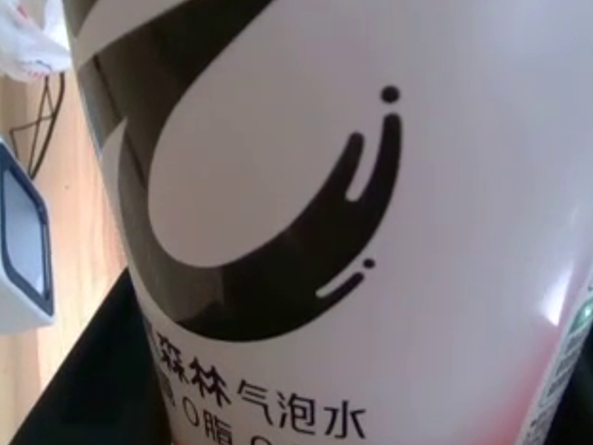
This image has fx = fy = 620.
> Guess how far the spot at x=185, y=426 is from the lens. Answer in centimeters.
7.9cm
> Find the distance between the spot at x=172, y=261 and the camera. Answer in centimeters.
6.5cm
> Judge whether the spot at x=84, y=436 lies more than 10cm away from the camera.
nope
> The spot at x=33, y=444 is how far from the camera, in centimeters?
7.4cm
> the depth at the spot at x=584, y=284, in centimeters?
6.3cm
